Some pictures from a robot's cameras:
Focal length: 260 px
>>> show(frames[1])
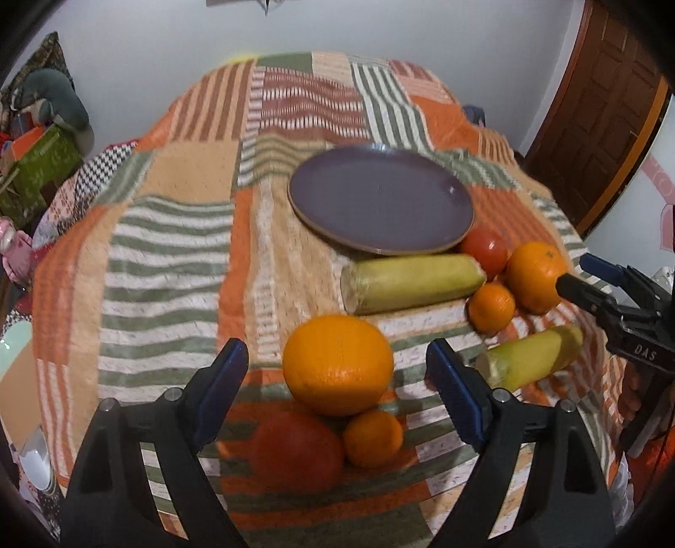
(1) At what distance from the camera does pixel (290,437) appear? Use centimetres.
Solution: 10.2 cm.
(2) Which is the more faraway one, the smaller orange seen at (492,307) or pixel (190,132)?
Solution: Pixel (190,132).
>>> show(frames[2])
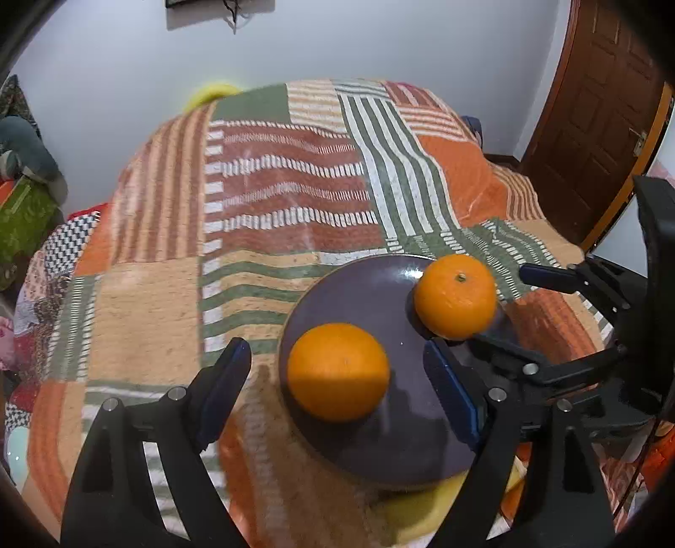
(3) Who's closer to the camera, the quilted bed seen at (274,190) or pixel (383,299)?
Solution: Pixel (383,299).
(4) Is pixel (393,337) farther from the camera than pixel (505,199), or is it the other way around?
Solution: Pixel (505,199).
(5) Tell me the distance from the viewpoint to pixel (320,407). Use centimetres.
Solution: 13.5 cm.
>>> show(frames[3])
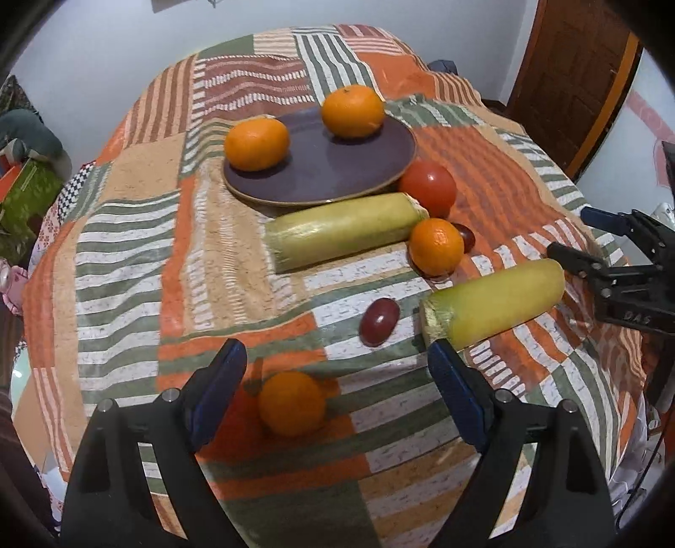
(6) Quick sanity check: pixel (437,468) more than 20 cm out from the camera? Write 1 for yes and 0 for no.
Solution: 0
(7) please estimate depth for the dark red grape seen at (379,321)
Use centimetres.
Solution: 13.8 cm.
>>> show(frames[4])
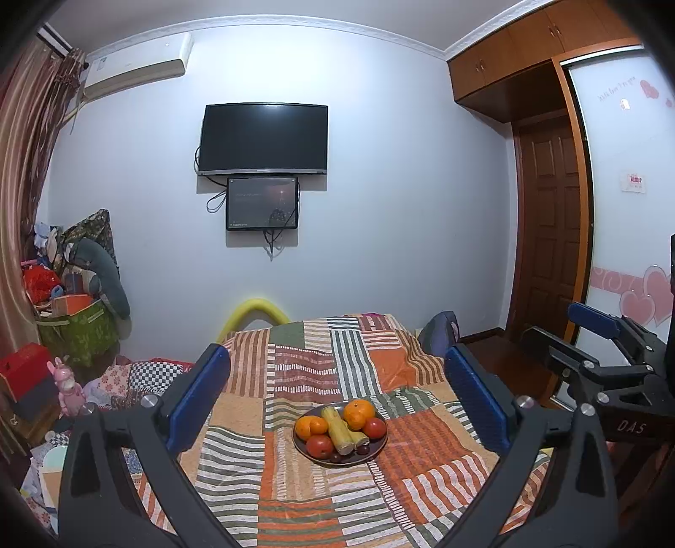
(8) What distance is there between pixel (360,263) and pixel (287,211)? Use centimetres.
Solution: 55.1 cm.
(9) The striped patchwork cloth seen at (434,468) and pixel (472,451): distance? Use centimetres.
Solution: 9.0 cm.
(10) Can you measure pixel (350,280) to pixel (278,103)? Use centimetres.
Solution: 116.1 cm.
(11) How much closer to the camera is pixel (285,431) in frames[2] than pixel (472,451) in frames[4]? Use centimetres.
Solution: 20.9 cm.
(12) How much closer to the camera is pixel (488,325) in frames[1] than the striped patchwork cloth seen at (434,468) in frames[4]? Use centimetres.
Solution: 16.3 cm.
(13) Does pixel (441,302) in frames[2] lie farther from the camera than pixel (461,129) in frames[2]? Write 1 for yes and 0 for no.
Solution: 0
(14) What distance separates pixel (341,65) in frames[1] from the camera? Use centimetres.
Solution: 42.1 cm.
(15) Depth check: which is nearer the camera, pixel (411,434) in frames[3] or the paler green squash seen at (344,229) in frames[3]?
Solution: Pixel (411,434) in frames[3].
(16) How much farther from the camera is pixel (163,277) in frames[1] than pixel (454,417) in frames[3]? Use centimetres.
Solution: 10.8 cm.
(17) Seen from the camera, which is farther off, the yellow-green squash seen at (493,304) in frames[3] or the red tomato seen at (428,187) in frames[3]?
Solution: The red tomato.
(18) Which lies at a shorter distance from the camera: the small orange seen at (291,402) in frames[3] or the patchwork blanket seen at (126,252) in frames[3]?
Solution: The small orange.
